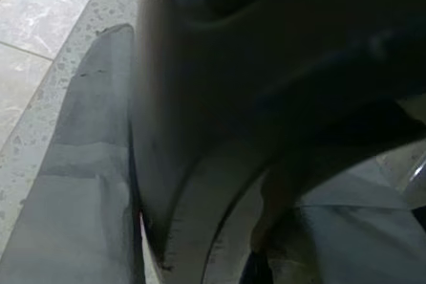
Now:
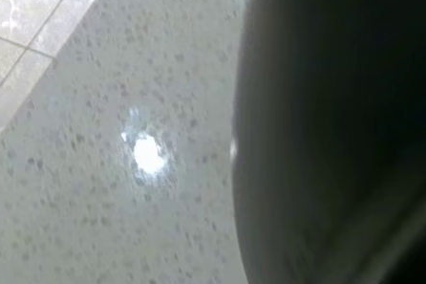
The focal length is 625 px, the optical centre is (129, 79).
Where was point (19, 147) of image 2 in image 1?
[8, 186]
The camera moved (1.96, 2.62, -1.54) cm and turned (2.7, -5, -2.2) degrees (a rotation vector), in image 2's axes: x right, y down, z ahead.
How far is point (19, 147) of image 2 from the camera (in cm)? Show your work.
Match in image 1: (8, 186)
Lens distortion: small
Corrected for the turn = (8, 186) rotated by (-2.7, 5, 2.2) degrees = (58, 211)
Shift in y = 211 - 147 = 64 px
Pixels from centre = 211 - 79 = 132 px
Depth = (focal length * move down - pixels from centre * move ahead) / shift = (625 * 2.62 - 132 * (-1.54)) / 64 = (1637.5 - (-203.28)) / 64 = 1840.78 / 64 = 28.8 cm
